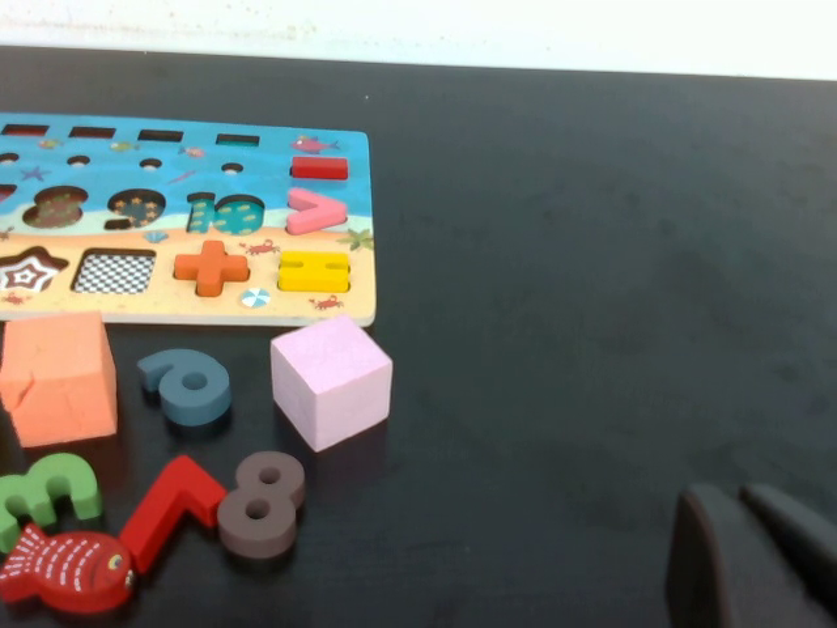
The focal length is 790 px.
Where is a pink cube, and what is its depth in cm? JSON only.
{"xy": [330, 380], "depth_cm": 25.8}
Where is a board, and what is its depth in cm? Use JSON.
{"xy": [343, 223], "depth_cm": 36.8}
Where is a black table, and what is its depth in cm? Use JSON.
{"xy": [589, 262], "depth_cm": 37.1}
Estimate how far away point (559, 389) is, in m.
0.307
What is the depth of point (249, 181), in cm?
38.5
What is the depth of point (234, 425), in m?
0.279
